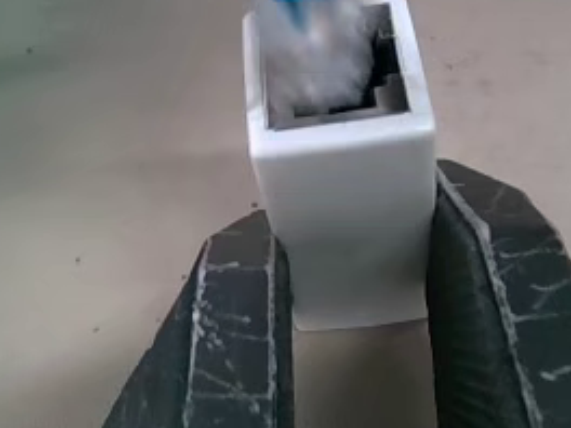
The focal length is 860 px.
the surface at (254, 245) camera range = 3.4 in
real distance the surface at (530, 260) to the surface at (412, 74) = 0.8 in
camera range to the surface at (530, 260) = 3.0 in
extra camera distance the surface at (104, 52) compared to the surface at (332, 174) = 2.0 in
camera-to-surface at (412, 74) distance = 3.1 in
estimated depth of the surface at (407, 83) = 3.1 in
